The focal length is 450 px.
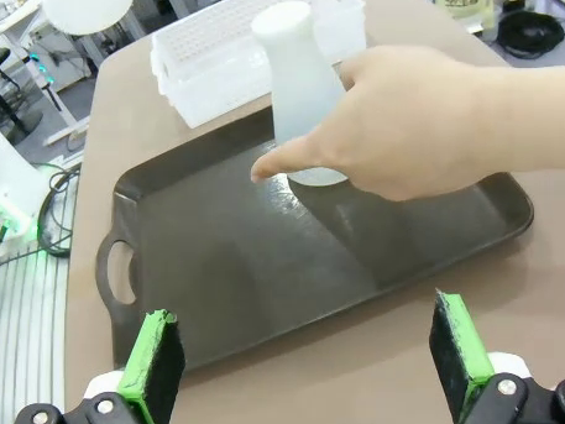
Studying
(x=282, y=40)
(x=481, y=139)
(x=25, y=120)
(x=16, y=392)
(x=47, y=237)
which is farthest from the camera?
(x=25, y=120)

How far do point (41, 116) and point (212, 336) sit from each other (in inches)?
124.15

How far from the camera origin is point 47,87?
2.38 m

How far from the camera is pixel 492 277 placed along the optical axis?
340mm

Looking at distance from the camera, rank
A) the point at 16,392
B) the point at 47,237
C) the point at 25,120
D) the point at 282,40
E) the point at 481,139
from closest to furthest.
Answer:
the point at 481,139, the point at 282,40, the point at 16,392, the point at 47,237, the point at 25,120

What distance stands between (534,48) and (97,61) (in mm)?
2286

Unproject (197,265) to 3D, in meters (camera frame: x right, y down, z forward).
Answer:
(-0.086, 0.054, 0.446)

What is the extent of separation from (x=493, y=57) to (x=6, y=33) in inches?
100.70

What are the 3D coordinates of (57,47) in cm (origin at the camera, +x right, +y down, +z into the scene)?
(-163.2, -118.0, 281.9)

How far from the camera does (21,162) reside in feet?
2.65

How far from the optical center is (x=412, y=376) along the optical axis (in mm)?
314

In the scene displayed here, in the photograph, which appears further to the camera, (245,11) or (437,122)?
(245,11)

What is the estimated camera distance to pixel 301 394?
33.4 cm

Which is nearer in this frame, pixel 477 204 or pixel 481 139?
pixel 481 139

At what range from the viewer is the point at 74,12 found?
1.281ft

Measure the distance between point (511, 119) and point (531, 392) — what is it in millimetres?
161

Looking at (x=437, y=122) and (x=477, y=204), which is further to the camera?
(x=477, y=204)

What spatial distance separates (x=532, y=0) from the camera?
1.89 meters

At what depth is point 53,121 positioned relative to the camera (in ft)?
9.14

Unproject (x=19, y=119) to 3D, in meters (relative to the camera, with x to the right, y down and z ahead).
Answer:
(-1.929, -0.672, 2.852)

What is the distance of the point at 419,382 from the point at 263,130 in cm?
33.7

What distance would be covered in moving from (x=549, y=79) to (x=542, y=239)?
19.1 centimetres

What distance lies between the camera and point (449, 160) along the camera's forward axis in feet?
0.76
